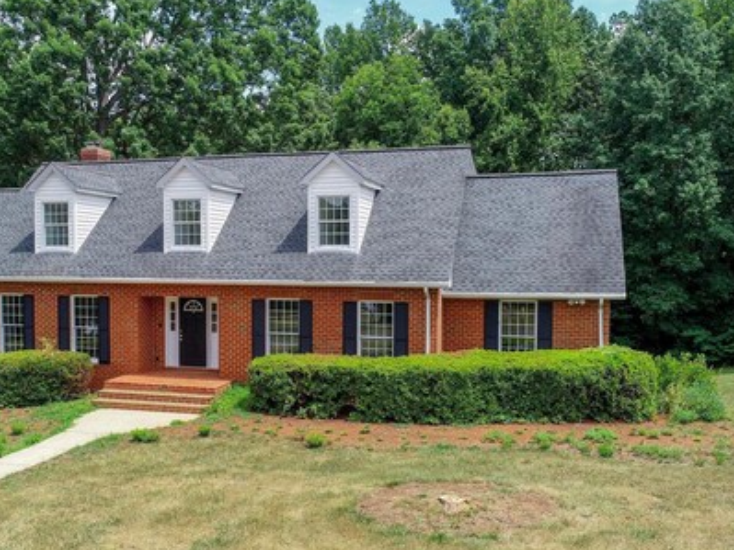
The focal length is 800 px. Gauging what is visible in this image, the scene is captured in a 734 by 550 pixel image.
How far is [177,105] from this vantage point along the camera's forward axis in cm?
3193

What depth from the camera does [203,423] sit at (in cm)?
1588

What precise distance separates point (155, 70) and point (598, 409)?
22.3m

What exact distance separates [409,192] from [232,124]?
13024mm

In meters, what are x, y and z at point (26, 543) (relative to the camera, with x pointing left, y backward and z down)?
(3.93, -8.88, 3.10)

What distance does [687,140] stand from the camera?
28.0m

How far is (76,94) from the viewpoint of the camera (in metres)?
29.5

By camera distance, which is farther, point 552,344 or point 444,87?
point 444,87

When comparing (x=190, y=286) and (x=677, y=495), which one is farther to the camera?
(x=190, y=286)

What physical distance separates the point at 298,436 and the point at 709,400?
8.29 m

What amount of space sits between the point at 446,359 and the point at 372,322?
9.23 ft

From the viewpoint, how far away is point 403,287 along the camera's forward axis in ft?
60.3

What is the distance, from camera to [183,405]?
17.9m

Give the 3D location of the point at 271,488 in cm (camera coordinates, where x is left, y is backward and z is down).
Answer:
(137, -1125, 304)

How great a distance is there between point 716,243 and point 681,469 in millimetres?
18925

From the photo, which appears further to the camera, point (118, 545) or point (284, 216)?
point (284, 216)

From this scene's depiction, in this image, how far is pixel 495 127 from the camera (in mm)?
34690

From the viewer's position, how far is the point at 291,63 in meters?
33.7

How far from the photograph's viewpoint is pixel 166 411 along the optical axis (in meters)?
17.9

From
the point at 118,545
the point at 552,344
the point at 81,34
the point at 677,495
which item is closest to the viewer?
the point at 118,545

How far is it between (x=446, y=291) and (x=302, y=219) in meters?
4.36

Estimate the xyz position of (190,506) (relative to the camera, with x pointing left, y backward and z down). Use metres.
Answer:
(2.33, -10.32, 3.06)

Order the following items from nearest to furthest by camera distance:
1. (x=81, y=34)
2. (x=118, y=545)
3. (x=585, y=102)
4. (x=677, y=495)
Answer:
(x=118, y=545) → (x=677, y=495) → (x=81, y=34) → (x=585, y=102)
